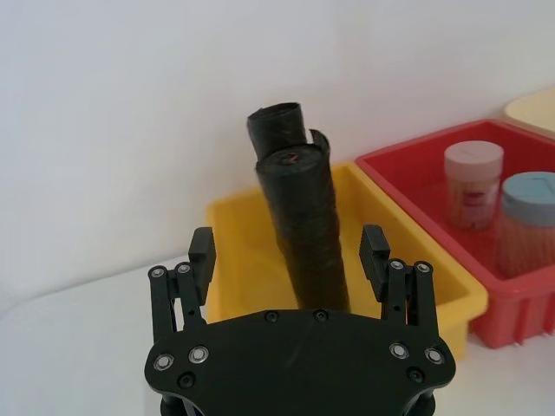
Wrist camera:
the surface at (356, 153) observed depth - 42.7 centimetres
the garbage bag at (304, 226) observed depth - 21.9 centimetres
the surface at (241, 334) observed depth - 11.3 centimetres
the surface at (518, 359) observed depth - 25.4 centimetres
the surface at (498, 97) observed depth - 43.4 centimetres
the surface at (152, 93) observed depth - 35.0 centimetres
